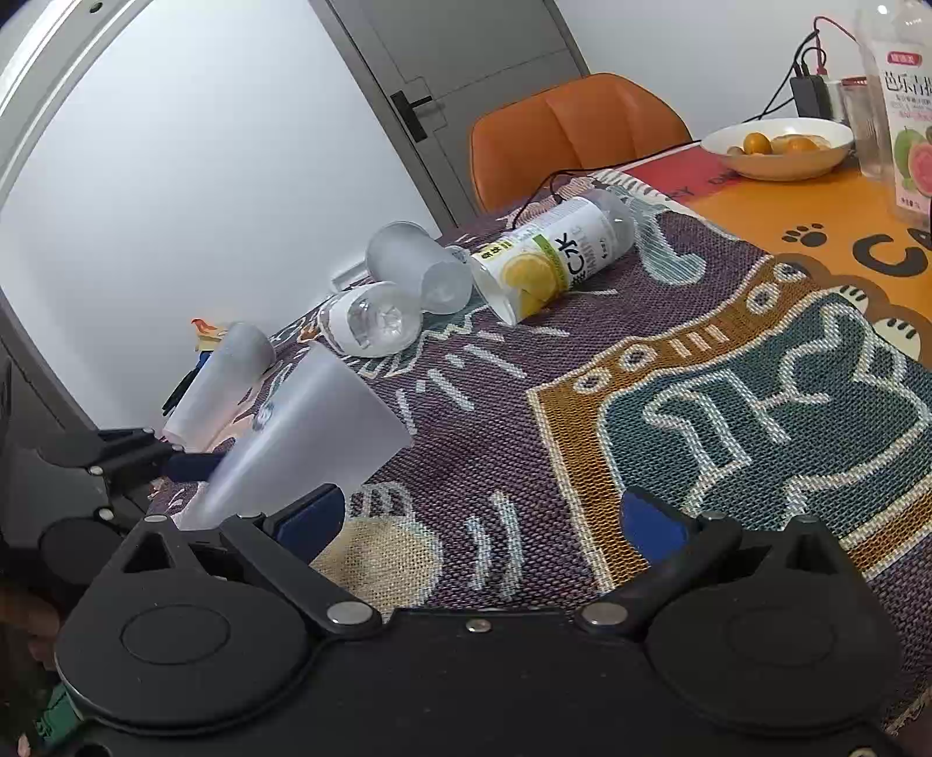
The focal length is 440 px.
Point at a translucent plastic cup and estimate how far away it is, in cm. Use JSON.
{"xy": [244, 356], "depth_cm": 51.8}
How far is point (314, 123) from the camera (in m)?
1.477
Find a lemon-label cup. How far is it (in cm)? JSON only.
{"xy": [525, 269], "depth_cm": 29.6}
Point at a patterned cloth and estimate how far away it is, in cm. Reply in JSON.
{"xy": [697, 374], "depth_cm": 20.4}
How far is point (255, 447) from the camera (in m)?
0.203
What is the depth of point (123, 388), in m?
1.958
